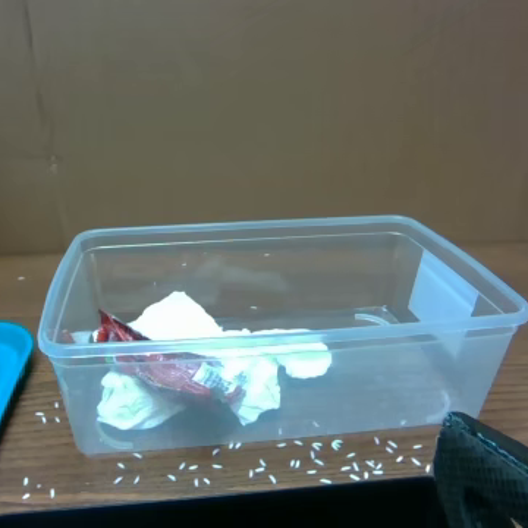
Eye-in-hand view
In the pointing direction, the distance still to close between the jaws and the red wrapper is 0.17 meters.
